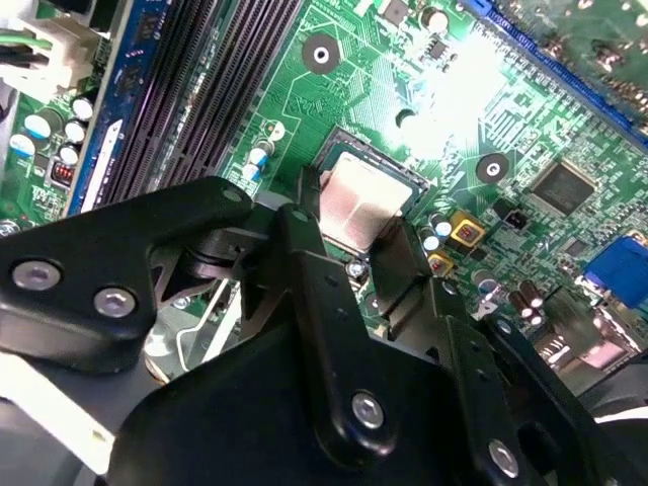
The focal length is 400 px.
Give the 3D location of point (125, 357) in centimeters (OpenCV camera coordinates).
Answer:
(-3.2, 1.9, 6.5)

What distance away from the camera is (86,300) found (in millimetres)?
64

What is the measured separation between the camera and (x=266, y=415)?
0.209 ft

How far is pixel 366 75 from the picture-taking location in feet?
0.431

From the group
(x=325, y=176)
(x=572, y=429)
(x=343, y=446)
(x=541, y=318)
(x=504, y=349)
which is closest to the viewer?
(x=343, y=446)

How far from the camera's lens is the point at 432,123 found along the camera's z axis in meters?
0.140

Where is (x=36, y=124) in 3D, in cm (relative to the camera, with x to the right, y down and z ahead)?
(-9.4, -3.8, 13.0)

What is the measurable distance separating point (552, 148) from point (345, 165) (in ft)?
0.249

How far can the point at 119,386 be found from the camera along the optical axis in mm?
65

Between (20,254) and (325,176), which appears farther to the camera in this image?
(325,176)

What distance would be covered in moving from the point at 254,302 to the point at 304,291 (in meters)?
0.026

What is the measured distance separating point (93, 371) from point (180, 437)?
0.068 ft

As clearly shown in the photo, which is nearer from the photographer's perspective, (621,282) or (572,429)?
(572,429)

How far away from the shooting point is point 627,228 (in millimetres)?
163

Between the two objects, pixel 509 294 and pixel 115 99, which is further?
pixel 509 294

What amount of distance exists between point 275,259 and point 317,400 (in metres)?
0.045

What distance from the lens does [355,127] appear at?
0.141 metres

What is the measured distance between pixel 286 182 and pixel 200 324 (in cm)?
8.3

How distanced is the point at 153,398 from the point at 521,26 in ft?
0.412

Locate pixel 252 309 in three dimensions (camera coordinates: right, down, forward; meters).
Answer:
(-0.019, 0.018, 0.106)

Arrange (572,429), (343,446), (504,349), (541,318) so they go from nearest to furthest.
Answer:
(343,446), (572,429), (504,349), (541,318)

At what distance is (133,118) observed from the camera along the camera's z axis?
130mm

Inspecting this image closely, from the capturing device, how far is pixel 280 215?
0.116m
